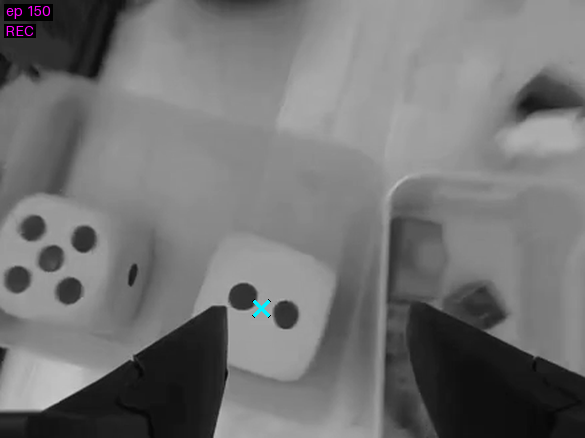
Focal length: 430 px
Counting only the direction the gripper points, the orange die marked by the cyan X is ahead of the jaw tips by 5.2 inches.
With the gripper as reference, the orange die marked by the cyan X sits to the left.
